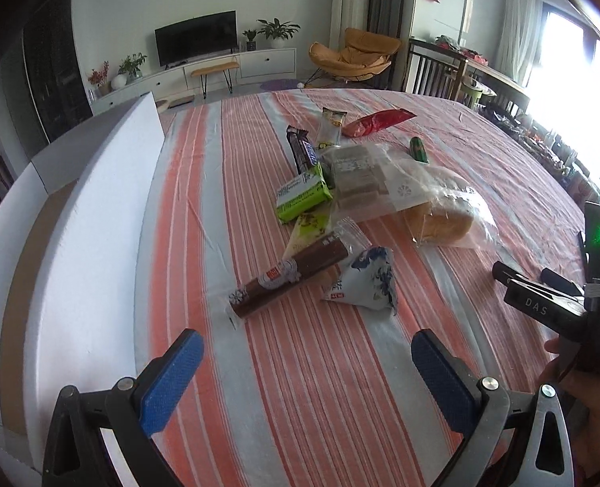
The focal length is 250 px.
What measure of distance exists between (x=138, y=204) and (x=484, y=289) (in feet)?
1.222

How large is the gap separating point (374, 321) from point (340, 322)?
0.085 feet

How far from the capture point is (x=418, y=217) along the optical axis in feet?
0.609

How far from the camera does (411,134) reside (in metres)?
0.375

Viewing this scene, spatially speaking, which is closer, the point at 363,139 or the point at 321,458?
the point at 321,458

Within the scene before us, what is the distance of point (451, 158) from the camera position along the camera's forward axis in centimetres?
33.7

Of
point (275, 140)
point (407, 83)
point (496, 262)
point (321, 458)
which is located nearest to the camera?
point (321, 458)

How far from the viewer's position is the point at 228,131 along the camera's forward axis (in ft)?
1.207

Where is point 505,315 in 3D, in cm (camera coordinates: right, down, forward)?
(19.5, 6.5, 16.5)

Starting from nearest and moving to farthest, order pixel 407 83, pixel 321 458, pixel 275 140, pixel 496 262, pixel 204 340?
pixel 321 458 < pixel 204 340 < pixel 496 262 < pixel 275 140 < pixel 407 83

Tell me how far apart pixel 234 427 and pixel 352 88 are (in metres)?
2.553

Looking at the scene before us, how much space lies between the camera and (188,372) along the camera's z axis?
0.286 feet

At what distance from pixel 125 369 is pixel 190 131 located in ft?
1.298

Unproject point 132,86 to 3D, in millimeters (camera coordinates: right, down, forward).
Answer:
(-1774, -1708, 1747)

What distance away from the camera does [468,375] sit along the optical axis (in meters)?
0.061

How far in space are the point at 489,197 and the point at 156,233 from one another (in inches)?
17.06

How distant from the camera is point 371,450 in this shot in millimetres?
111

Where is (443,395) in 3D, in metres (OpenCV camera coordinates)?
(0.053, 0.055, 0.066)

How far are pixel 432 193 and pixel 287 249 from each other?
13.7cm

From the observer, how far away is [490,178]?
0.311 metres

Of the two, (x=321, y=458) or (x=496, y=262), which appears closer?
(x=321, y=458)

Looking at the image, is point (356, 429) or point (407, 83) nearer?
point (356, 429)

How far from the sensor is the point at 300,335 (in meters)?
0.165
